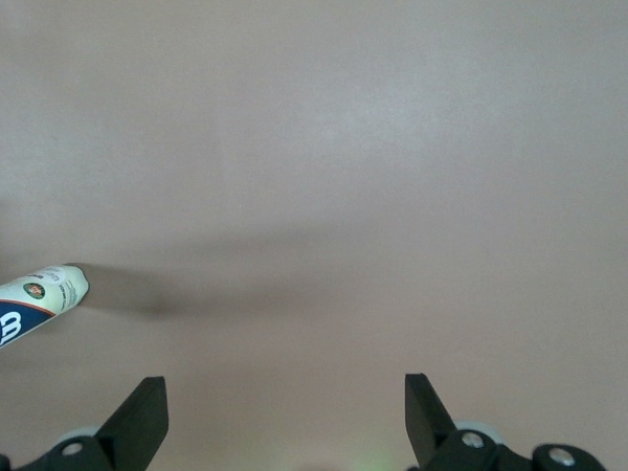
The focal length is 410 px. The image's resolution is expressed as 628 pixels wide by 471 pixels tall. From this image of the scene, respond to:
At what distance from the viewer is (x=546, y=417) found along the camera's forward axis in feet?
2.250

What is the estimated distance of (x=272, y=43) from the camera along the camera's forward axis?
59.6 cm

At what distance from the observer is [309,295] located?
0.659 m

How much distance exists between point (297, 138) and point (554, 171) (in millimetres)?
396

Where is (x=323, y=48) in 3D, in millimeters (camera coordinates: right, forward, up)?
(15, 595, 276)

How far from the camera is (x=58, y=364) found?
2.266 feet

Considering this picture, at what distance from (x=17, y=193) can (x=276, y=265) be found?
0.432 metres

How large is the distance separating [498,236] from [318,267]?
0.288m

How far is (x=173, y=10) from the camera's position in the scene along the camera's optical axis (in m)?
0.591

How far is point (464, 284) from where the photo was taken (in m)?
0.650

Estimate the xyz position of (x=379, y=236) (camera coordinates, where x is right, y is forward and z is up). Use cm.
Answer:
(10.3, 64.0, -0.1)

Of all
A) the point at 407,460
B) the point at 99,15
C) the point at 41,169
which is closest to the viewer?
the point at 99,15

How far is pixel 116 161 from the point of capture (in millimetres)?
630

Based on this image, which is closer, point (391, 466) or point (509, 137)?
point (509, 137)

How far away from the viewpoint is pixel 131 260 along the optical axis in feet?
2.153

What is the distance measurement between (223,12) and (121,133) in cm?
23.9

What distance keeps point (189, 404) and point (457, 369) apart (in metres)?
0.461

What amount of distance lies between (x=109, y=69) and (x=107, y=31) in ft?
0.176

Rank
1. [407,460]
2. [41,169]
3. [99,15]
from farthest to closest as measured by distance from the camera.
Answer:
[407,460], [41,169], [99,15]

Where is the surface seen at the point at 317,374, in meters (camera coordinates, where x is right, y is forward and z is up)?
(0.006, 0.682, -0.234)

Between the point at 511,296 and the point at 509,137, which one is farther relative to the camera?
the point at 511,296

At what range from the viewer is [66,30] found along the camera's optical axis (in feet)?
1.967

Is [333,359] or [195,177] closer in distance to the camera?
[195,177]
